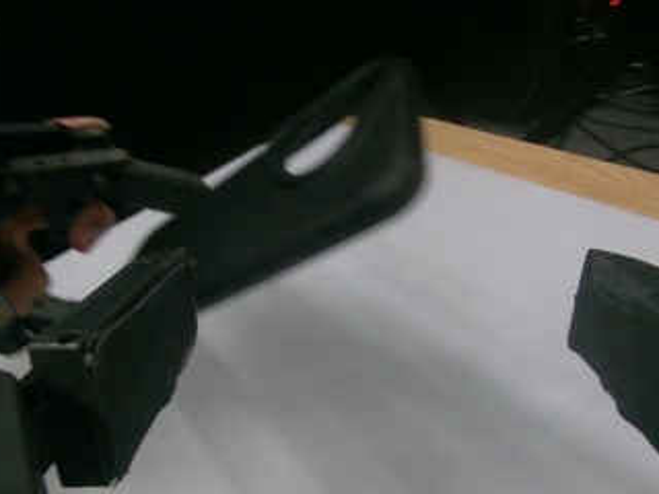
Taking the case @ [314, 206] as the reference, the spot at pixel [396, 383] is farther away by 0.156 meters.
Ranking the spot at pixel [217, 184] and the spot at pixel [299, 373] by depth, the farther comes out as the spot at pixel [299, 373].
The distance from the camera to the spot at pixel [464, 204] is 0.418 meters.
Between the spot at pixel [149, 190] and the spot at pixel [258, 68], the one closer to the camera is the spot at pixel [149, 190].
The spot at pixel [466, 62] sits 1.425 meters from the camera.
The vector from the case @ [314, 206] to the spot at pixel [149, 190] has a length of 0.118 meters.
